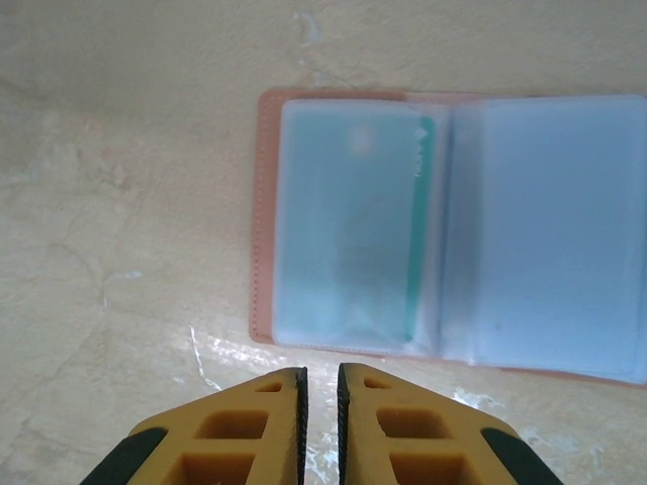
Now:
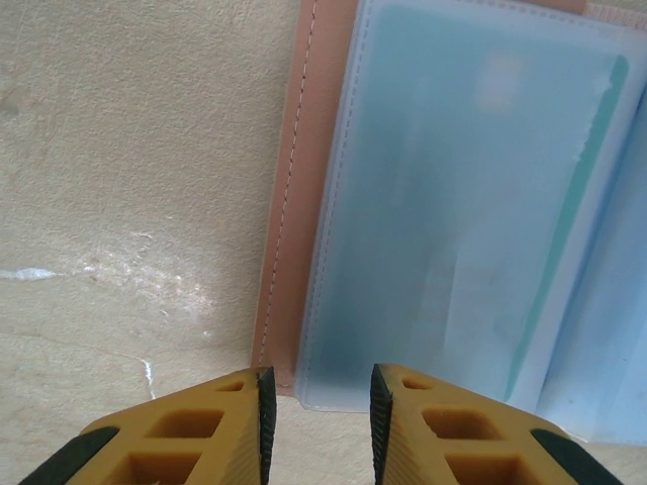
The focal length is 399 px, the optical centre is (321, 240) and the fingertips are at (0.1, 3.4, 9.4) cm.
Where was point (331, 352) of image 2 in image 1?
[292, 311]
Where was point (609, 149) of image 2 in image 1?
[438, 169]
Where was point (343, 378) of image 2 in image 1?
[301, 326]
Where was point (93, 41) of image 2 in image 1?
[164, 149]
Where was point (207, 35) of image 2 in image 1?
[217, 138]
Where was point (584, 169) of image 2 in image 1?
[423, 180]
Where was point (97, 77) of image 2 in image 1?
[166, 166]
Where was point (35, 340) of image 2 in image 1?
[133, 315]
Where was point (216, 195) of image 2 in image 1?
[225, 221]
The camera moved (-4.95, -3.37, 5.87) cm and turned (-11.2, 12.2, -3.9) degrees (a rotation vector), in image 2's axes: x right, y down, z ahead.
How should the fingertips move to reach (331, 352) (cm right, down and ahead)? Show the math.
Same point in image 1: (292, 311)
Lens distortion: small
Without the rotation = (292, 311) rotated by (11.2, -12.2, 3.9) degrees = (203, 228)
Disparity in x = 203 − 331 = -128 px
Pixels from centre = 203 − 321 = -118 px
Depth = (focal length × move right − pixels from centre × move ahead) ÷ disparity = (399 × (-4.95) − (-118) × 5.87) ÷ (-128) = (-1975.05 − (-692.66)) ÷ (-128) = -1282.39 ÷ (-128) = 10.0 cm
Right of the camera = (x − centre x) × depth ÷ focal length = (331 − 321) × 10.0 ÷ 399 = 0.3 cm
Down from the camera = (y − centre y) × depth ÷ focal length = (352 − 240) × 10.0 ÷ 399 = 2.8 cm
Offset = (right, down, depth) − fingertips = (0.3, 2.8, 10.0) − (0.1, 3.4, 9.4) = (0.2, -0.6, 0.6) cm
Would the fingertips close on that exact spot? maybe
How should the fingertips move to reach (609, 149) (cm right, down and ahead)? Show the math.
Same point in image 1: (438, 169)
Lens distortion: small
Without the rotation = (438, 169) rotated by (11.2, -12.2, 3.9) degrees = (361, 95)
Disparity in x = 361 − 609 = -248 px
Pixels from centre = 361 − 321 = 40 px
Depth = (focal length × move right − pixels from centre × move ahead) ÷ disparity = (399 × (-4.95) − 40 × 5.87) ÷ (-248) = (-1975.05 − 234.8) ÷ (-248) = -2209.85 ÷ (-248) = 8.9 cm
Right of the camera = (x − centre x) × depth ÷ focal length = (609 − 321) × 8.9 ÷ 399 = 6.4 cm
Down from the camera = (y − centre y) × depth ÷ focal length = (149 − 240) × 8.9 ÷ 399 = -2.0 cm
Offset = (right, down, depth) − fingertips = (6.4, -2.0, 8.9) − (0.1, 3.4, 9.4) = (6.3, -5.4, -0.5) cm
Would the fingertips close on that exact spot? no
